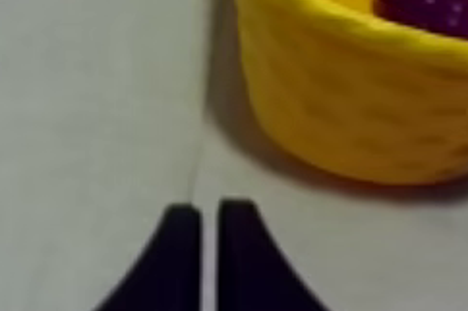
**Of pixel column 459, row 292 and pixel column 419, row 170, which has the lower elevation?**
pixel column 459, row 292

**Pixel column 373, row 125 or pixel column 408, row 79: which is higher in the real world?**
pixel column 408, row 79

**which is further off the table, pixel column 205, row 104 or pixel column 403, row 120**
pixel column 403, row 120

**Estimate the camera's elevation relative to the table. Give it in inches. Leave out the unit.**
10.5

